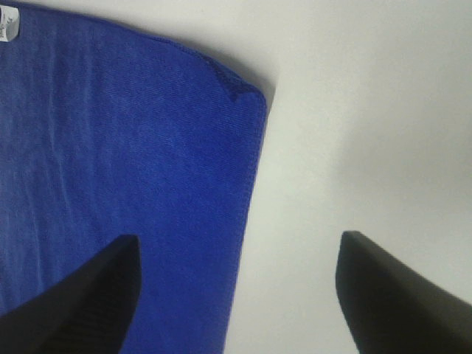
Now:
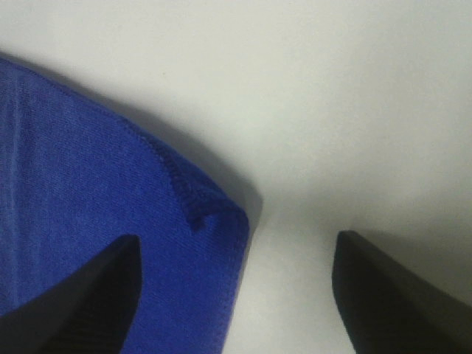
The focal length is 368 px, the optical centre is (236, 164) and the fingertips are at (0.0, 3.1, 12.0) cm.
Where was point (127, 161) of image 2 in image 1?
[177, 78]
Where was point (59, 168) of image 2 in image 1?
[125, 92]
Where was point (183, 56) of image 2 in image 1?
out of view
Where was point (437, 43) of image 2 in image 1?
out of view
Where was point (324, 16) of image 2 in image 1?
out of view
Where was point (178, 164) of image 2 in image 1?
[219, 66]
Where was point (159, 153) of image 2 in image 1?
[205, 59]
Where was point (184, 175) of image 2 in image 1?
[223, 71]
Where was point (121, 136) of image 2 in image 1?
[173, 59]
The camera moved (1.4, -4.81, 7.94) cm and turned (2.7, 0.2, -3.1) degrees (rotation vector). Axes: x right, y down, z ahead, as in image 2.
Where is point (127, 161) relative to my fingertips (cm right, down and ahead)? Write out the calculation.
In image 1: (177, 78)
Lens distortion: small
Corrected for the turn = (177, 78) rotated by (-2.7, -0.2, 3.1) degrees = (181, 93)
Disparity in y = 93 - 161 = -68 px
Pixels from centre = 93 - 164 = -71 px
Depth = (focal length * move down - pixels from centre * move ahead) / disparity = (368 * (-4.81) - (-71) * 7.94) / (-68) = (-1770.08 - (-563.74)) / (-68) = -1206.34 / (-68) = 17.7 cm
Right of the camera = (x - centre x) * depth / focal length = (127 - 236) * 17.7 / 368 = -5.2 cm
Down from the camera = (y - centre y) * depth / focal length = (161 - 164) * 17.7 / 368 = -0.1 cm
Offset = (right, down, depth) - fingertips = (-5.2, -0.1, 17.7) - (0.0, 3.1, 12.0) = (-5.2, -3.2, 5.7) cm
If I closed now, would that point be between the fingertips? no
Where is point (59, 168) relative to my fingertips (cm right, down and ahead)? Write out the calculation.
In image 1: (125, 92)
Lens distortion: small
Corrected for the turn = (125, 92) rotated by (-2.7, -0.2, 3.1) degrees = (128, 104)
Disparity in x = 128 - 59 = 69 px
Pixels from centre = 128 - 236 = -108 px
Depth = (focal length * move right - pixels from centre * move ahead) / disparity = (368 * 1.4 - (-108) * 7.94) / 69 = (515.2 - (-857.52)) / 69 = 1372.72 / 69 = 19.9 cm
Right of the camera = (x - centre x) * depth / focal length = (59 - 236) * 19.9 / 368 = -9.6 cm
Down from the camera = (y - centre y) * depth / focal length = (168 - 164) * 19.9 / 368 = 0.2 cm
Offset = (right, down, depth) - fingertips = (-9.6, 0.2, 19.9) - (0.0, 3.1, 12.0) = (-9.6, -2.9, 7.9) cm
If I closed now, would that point be between the fingertips? no
